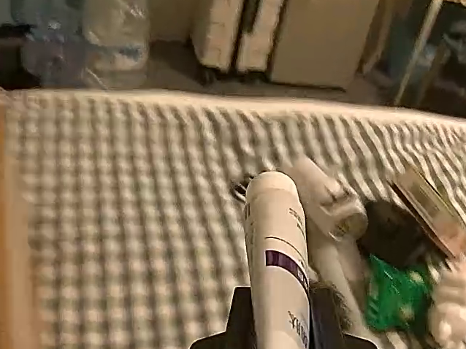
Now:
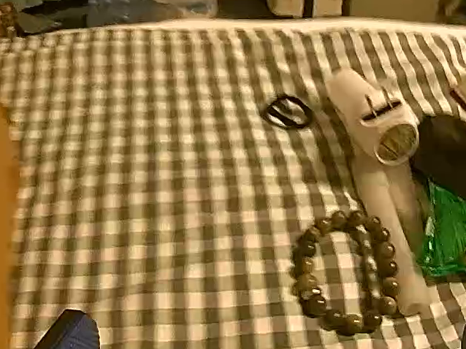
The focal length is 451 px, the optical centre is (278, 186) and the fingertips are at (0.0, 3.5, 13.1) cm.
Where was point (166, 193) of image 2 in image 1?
[159, 261]
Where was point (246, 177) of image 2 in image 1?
[224, 249]
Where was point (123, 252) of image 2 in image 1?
[128, 312]
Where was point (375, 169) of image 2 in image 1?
[328, 245]
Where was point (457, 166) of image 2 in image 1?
[392, 242]
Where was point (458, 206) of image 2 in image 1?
[393, 274]
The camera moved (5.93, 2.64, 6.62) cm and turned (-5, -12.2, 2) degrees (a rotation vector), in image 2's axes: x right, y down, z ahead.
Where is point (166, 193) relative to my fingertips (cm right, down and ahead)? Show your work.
In image 1: (159, 261)
Lens distortion: small
Without the rotation = (159, 261) rotated by (5, 12.2, -2) degrees = (260, 221)
Shift in x = 260 - 166 = 94 px
Pixels from centre = 260 - 278 = -18 px
Depth = (focal length · move right - pixels from centre · move ahead) / shift = (451 · 5.93 - (-18) · 6.62) / 94 = (2674.43 - (-119.16)) / 94 = 2793.59 / 94 = 29.7 cm
Right of the camera = (x - centre x) · depth / focal length = (166 - 278) · 29.7 / 451 = -7.4 cm
Down from the camera = (y - centre y) · depth / focal length = (193 - 186) · 29.7 / 451 = 0.5 cm
From the fingertips = (right, down, depth) - fingertips = (-7.4, 0.5, 29.7) - (0.0, 3.5, 13.1) = (-7.4, -3.0, 16.6) cm
If I closed now, would that point be between the fingertips? no
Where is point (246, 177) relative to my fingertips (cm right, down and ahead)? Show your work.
In image 1: (224, 249)
Lens distortion: small
Without the rotation = (224, 249) rotated by (5, 12.2, -2) degrees = (322, 209)
Shift in x = 322 - 246 = 76 px
Pixels from centre = 322 - 278 = 44 px
Depth = (focal length · move right - pixels from centre · move ahead) / shift = (451 · 5.93 - 44 · 6.62) / 76 = (2674.43 - 291.28) / 76 = 2383.15 / 76 = 31.4 cm
Right of the camera = (x - centre x) · depth / focal length = (246 - 278) · 31.4 / 451 = -2.2 cm
Down from the camera = (y - centre y) · depth / focal length = (177 - 186) · 31.4 / 451 = -0.6 cm
From the fingertips = (right, down, depth) - fingertips = (-2.2, -0.6, 31.4) - (0.0, 3.5, 13.1) = (-2.2, -4.1, 18.3) cm
If I closed now, would that point be between the fingertips? no
